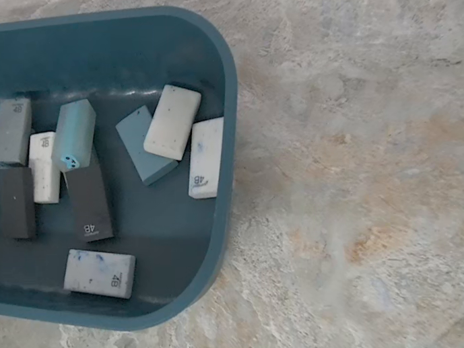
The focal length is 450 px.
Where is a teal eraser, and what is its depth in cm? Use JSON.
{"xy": [153, 165], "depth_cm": 28.7}
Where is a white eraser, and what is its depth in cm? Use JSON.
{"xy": [176, 109], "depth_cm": 28.6}
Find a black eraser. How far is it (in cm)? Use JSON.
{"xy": [15, 176], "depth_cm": 30.4}
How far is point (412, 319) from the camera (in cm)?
23.6
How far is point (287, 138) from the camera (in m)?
0.277
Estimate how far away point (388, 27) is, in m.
0.273
